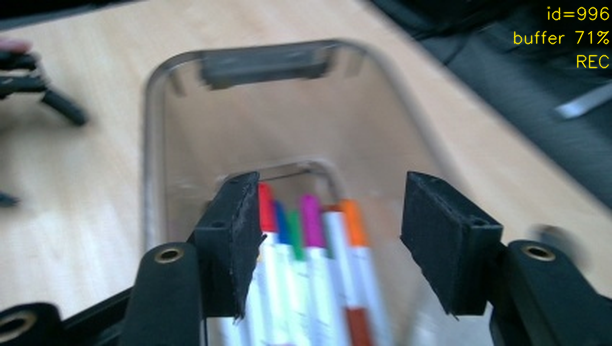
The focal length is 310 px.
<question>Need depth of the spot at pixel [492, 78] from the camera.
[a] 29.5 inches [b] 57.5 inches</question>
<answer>b</answer>
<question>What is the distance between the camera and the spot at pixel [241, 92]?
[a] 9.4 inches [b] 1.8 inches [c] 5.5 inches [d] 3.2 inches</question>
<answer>a</answer>
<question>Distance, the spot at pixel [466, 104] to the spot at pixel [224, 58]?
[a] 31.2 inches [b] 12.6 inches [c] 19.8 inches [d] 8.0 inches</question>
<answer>b</answer>
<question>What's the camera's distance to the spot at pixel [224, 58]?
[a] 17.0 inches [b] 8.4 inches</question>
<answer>b</answer>
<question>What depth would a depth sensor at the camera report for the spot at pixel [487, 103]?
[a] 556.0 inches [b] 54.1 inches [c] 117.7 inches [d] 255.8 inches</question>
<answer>b</answer>
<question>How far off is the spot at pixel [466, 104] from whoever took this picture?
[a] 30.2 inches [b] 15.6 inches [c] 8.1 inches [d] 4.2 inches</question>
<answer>b</answer>
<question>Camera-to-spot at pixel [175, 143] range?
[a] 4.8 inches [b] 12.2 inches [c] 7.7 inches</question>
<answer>c</answer>
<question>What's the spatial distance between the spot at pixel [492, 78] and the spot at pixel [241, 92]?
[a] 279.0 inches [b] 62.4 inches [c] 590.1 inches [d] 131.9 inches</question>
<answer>b</answer>
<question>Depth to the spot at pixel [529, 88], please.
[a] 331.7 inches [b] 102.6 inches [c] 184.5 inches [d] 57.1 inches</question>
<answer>d</answer>
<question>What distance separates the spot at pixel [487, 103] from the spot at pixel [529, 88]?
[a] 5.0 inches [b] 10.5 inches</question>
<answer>b</answer>
